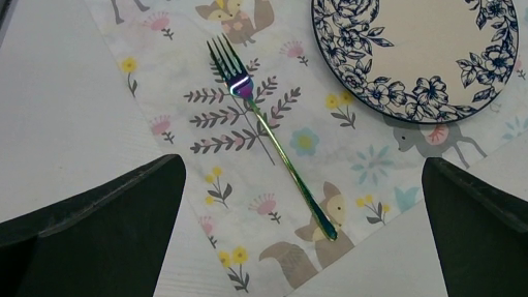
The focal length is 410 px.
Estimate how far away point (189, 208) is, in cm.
34.3
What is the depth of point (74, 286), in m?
0.082
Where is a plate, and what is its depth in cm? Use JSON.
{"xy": [412, 12], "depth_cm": 41.4}
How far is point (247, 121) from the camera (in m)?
0.366
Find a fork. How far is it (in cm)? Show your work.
Position in the image: (231, 69)
Endpoints: (214, 40), (332, 240)
Apparent size = sqrt((332 - 214)^2 + (240 - 40)^2) = 232 px
Physical size: about 21.3 cm
Depth = focal length * physical size / apparent size = 410 * 21.3 / 232 = 37.6 cm
